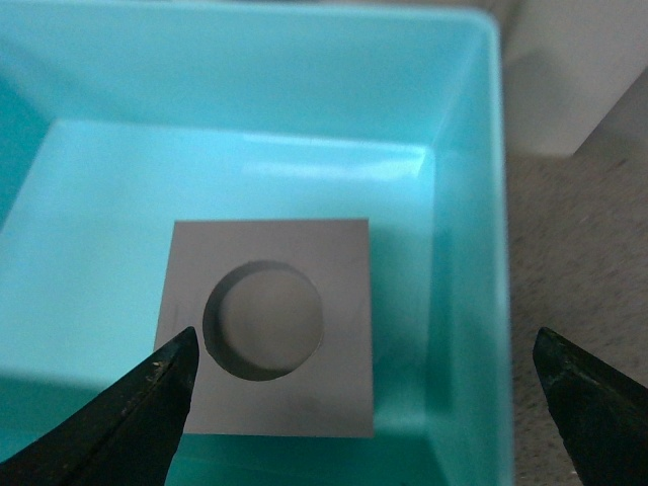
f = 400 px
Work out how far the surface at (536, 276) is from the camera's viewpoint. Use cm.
That's 24.9 cm.

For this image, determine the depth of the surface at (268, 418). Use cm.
Its depth is about 15.1 cm.

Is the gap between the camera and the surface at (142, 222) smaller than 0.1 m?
Nope.

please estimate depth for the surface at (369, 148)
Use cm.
That's 28.5 cm.

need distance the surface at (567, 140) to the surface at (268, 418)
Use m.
They're about 0.259 m apart.

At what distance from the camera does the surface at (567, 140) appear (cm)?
Depth: 27.0 cm.

